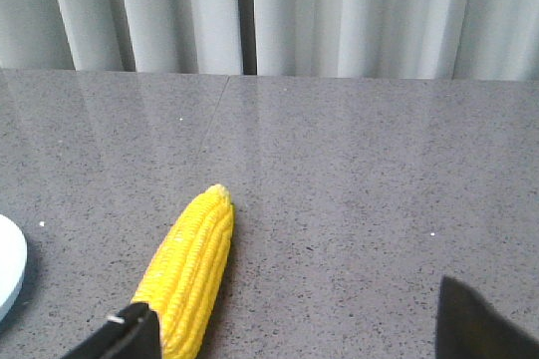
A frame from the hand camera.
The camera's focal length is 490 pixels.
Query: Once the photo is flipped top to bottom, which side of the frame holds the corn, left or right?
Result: left
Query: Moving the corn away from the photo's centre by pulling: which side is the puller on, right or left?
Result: left
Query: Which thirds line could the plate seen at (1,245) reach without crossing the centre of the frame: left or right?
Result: left
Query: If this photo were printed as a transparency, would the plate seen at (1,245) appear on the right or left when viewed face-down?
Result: right
